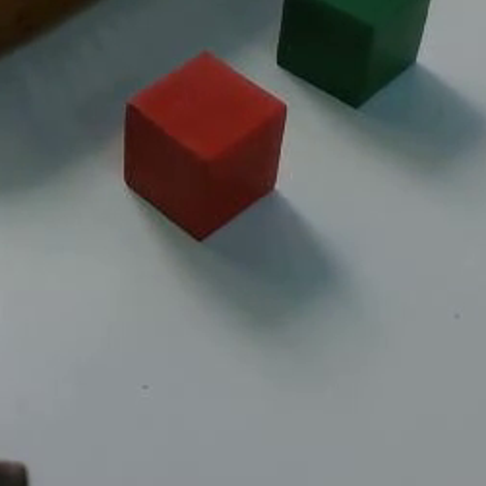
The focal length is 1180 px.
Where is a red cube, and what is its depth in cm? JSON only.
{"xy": [206, 144], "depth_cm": 47.9}
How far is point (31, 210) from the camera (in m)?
0.52
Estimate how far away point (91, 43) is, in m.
0.60
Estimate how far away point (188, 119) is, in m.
0.49
